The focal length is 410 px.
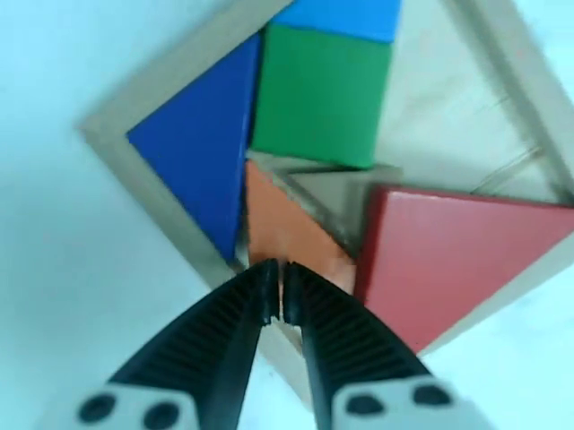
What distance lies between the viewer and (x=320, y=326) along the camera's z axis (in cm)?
9.8

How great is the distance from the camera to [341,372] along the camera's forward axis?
84 mm

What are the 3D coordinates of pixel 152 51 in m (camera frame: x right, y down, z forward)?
(-0.041, -0.050, 0.131)

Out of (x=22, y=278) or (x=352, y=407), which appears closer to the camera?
(x=352, y=407)

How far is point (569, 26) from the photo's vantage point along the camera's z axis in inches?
5.49

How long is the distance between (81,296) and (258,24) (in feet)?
0.360

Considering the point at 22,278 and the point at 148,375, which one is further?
the point at 22,278

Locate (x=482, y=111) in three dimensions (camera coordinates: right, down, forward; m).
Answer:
(0.069, -0.033, 0.140)

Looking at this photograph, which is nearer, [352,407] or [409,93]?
[352,407]

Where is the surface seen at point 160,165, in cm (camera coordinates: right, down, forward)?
(-4.0, -1.4, 13.3)

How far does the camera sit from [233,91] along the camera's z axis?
0.417 feet

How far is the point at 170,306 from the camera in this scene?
14.5cm

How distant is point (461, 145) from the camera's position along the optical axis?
142 millimetres

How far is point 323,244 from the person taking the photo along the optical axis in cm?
13.7

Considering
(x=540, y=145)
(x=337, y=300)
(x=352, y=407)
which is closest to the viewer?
(x=352, y=407)

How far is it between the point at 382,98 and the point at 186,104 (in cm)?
6.1

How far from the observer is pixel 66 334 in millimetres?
147

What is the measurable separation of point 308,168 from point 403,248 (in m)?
0.040

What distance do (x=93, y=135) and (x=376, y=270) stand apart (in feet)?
0.331

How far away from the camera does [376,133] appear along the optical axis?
12.9 cm

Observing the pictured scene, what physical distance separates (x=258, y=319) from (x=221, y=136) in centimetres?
5.8

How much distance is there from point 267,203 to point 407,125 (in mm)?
55

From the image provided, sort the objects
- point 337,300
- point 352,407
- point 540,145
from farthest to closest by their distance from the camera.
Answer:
point 540,145
point 337,300
point 352,407
